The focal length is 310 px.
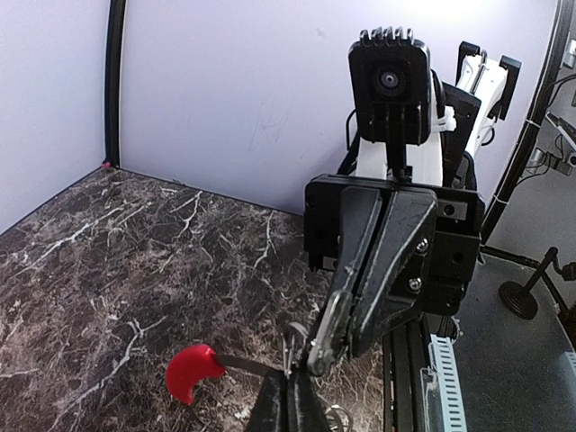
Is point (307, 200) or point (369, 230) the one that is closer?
point (369, 230)

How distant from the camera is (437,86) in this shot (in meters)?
0.131

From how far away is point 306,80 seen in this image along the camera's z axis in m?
0.606

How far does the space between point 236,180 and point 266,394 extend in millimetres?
706

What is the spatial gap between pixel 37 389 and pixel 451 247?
0.431m

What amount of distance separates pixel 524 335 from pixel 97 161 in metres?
1.094

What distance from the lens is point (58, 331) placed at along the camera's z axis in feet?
1.051

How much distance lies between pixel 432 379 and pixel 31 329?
0.562m

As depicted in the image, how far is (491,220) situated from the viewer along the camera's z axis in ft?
2.117

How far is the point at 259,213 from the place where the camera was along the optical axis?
0.660 m

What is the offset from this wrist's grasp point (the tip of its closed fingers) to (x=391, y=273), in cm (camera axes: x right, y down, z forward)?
(3.8, -3.4, 1.5)

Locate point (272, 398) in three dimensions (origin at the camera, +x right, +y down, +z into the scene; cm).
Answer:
(-0.2, 4.8, 7.3)

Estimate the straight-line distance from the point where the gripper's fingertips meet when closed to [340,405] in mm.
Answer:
299

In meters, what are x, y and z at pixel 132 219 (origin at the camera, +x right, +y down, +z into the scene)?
(-0.289, 0.003, 0.559)

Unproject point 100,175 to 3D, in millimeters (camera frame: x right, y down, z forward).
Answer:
(-446, -103, 672)

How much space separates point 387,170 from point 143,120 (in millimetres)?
735

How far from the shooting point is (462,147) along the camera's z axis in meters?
0.199

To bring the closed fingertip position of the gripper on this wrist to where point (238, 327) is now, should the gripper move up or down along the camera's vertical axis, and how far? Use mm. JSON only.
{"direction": "down", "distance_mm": 96}

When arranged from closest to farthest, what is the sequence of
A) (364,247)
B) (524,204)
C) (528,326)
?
(364,247), (528,326), (524,204)

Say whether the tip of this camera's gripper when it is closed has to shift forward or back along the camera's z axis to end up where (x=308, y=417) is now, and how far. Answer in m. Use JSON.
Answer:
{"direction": "back", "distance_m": 0.028}

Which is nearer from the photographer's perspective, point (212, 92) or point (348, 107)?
point (348, 107)

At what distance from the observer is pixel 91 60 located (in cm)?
57.8

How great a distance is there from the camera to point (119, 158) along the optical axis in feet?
2.624

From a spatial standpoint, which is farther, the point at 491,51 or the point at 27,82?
the point at 491,51

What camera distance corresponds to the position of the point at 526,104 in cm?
50.4

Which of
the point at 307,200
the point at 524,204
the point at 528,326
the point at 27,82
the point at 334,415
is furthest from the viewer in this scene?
the point at 524,204
